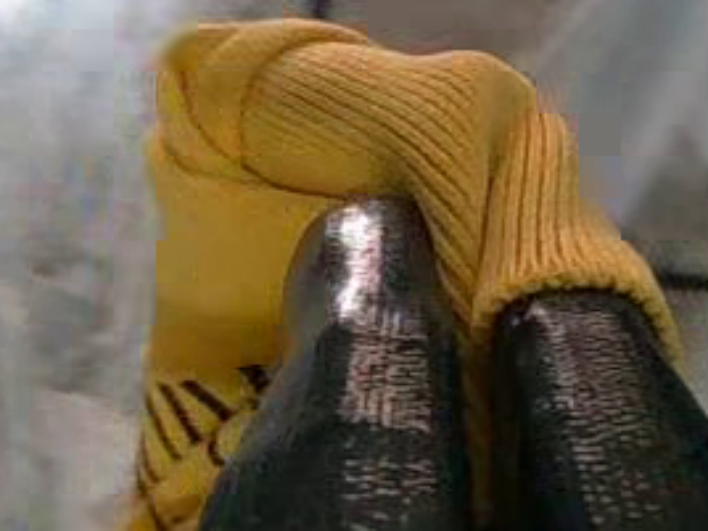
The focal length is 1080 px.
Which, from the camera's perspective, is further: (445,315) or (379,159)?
(379,159)

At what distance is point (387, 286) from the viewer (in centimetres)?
7.7

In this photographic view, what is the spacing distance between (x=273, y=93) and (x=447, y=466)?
0.183ft

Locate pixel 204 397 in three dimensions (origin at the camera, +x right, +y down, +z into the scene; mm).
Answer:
(-18, 16, 133)

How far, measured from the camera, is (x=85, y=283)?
0.985 meters

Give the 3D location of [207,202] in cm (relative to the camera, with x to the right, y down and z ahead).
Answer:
(-1.6, -0.7, 12.0)

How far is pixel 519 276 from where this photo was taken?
75 mm

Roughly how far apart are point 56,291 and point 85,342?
5.8 centimetres

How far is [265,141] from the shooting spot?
111 mm

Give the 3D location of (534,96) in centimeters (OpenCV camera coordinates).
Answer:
(1.6, -1.5, 9.5)

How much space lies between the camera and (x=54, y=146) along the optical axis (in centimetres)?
107.1

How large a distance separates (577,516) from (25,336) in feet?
3.054

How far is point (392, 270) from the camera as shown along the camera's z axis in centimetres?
7.9

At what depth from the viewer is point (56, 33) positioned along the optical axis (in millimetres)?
1165

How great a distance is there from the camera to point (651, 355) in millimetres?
67

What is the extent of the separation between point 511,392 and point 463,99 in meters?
0.032

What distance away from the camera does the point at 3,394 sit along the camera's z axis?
2.969 feet

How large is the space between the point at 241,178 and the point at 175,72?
1.7 centimetres
